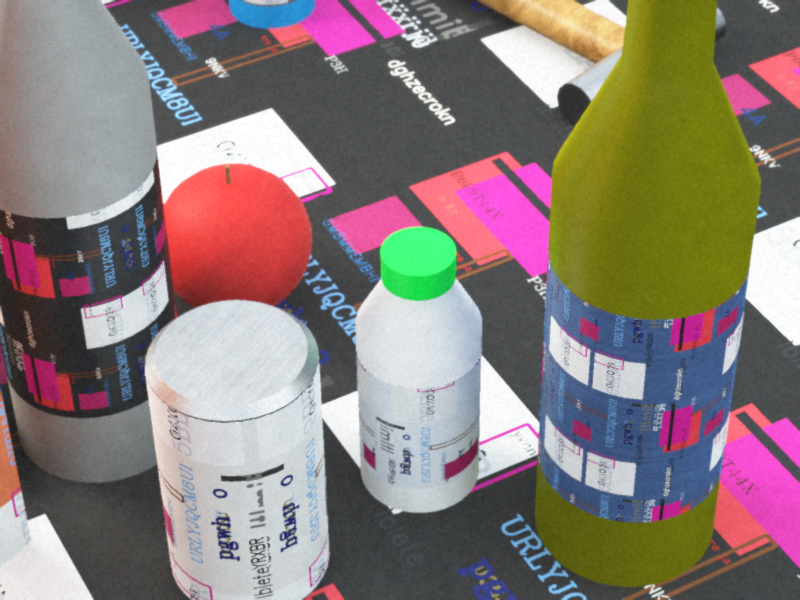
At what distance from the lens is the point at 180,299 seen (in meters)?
0.96

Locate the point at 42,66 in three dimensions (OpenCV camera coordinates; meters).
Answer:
(-0.132, -0.086, 0.741)

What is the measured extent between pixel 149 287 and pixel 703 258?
0.781 ft

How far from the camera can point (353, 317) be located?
95.2 centimetres

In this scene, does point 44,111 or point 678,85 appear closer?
point 678,85

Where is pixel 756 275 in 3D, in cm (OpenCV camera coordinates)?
(17.3, -1.2, 97.1)

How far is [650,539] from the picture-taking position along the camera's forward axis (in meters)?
0.81

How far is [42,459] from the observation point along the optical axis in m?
0.88

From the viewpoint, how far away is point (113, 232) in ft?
2.59

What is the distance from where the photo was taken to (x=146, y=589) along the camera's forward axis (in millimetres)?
829

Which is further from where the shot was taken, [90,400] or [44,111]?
[90,400]

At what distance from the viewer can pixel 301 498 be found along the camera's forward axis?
0.78 meters

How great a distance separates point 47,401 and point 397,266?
0.17 meters

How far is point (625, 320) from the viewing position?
73.0cm

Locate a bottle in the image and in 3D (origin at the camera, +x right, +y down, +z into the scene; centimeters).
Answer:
[419, 377], at (0.8, 3.1, 80.5)

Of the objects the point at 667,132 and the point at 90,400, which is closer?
the point at 667,132

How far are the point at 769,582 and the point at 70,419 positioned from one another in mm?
301

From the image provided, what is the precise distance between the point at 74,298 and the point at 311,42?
360 mm
